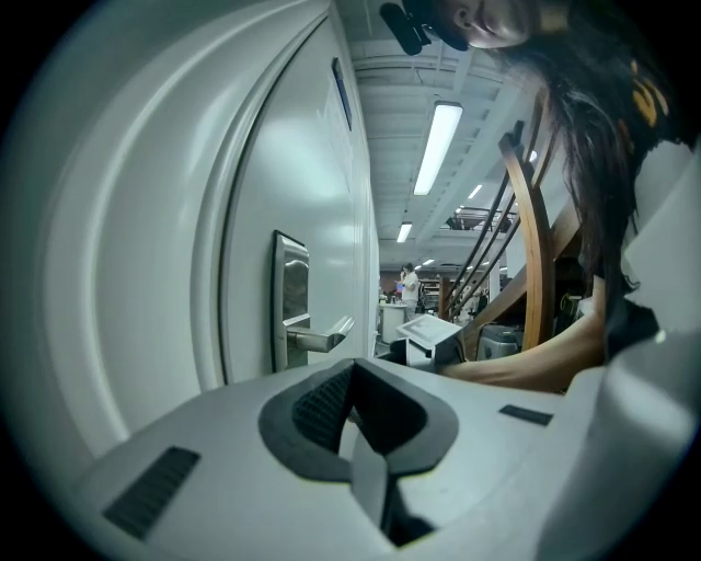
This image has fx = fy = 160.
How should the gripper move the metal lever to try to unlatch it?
Grip it and turn it gently

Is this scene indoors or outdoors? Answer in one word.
Indoors

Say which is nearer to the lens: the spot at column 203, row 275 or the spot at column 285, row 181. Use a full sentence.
Looking at the spot at column 203, row 275 and the spot at column 285, row 181, what sits nearer the lens is the spot at column 203, row 275.

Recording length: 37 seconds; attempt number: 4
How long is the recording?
37 seconds

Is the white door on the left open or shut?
It looks shut

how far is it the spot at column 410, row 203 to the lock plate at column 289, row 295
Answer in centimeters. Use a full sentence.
Between the spot at column 410, row 203 and the lock plate at column 289, row 295, the distance is 296 cm.

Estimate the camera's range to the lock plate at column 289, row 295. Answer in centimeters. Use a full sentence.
The photo places the lock plate at column 289, row 295 at a depth of 18 cm.

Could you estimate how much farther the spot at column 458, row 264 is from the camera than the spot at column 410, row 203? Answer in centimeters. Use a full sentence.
The difference in camera distance, the spot at column 458, row 264 minus the spot at column 410, row 203, is 170 cm.

